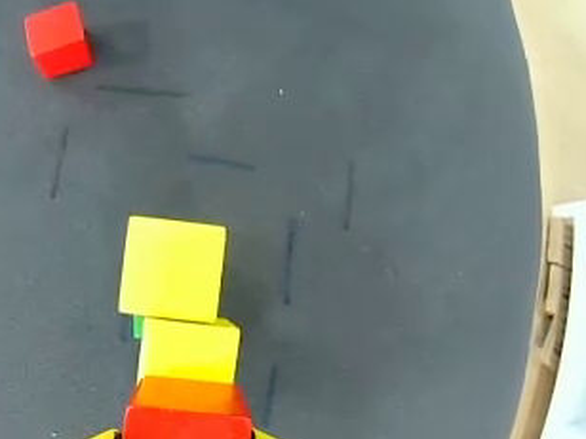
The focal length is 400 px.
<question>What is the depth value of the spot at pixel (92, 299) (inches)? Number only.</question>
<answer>7.2</answer>
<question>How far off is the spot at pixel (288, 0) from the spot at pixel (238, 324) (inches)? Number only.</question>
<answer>8.1</answer>
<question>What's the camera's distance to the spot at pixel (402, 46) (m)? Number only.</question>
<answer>0.258</answer>
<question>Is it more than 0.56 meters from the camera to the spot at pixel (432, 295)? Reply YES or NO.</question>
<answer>NO</answer>
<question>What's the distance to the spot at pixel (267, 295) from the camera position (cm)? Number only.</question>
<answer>20.8</answer>
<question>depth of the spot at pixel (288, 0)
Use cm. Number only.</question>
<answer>24.0</answer>
